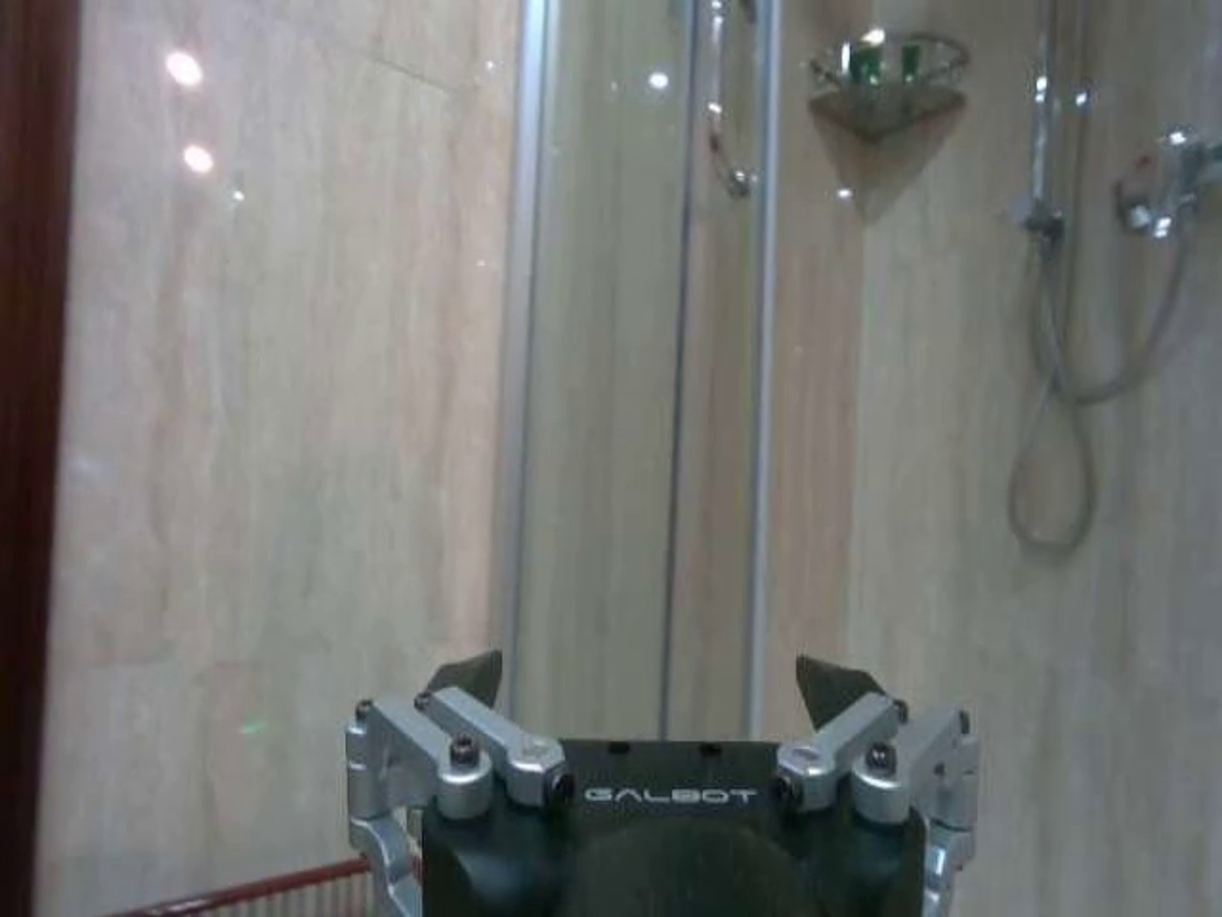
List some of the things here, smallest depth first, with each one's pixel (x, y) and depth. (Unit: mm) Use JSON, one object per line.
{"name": "chrome door handle", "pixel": [736, 180], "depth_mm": 604}
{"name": "glass shower door", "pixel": [632, 541], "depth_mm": 685}
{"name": "chrome shower hose", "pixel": [1064, 386], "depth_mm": 1058}
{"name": "small green bottle", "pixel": [911, 56], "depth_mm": 1290}
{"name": "glass corner shelf", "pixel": [875, 86], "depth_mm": 1294}
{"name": "small green bottle", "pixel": [865, 62], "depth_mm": 1309}

